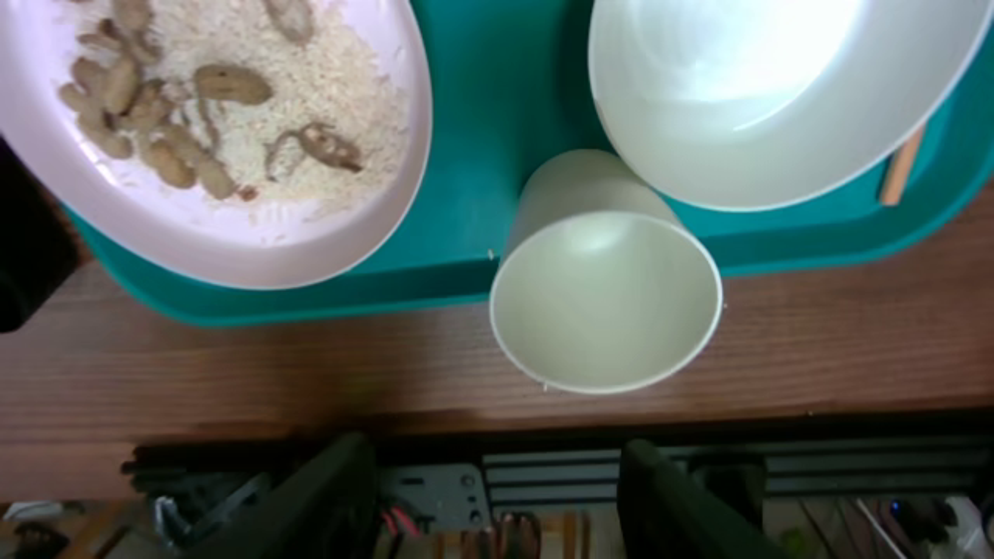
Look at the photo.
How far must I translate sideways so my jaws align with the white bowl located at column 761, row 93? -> Right 11.0 centimetres
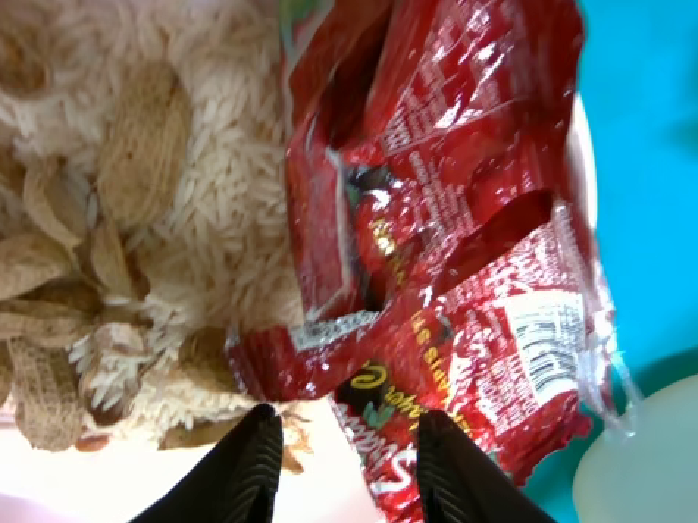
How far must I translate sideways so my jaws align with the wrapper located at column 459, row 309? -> Right 2.1 centimetres
